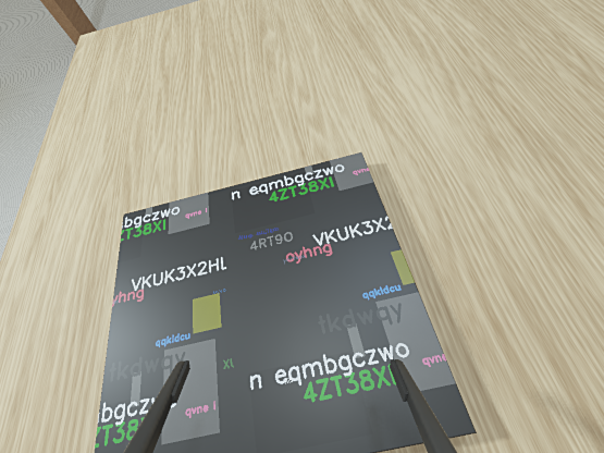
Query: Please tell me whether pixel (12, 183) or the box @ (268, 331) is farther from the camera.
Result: Pixel (12, 183).
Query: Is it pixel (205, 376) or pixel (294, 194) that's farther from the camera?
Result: Pixel (294, 194) is more distant.
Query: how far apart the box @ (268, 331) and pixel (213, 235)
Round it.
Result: ~10 cm
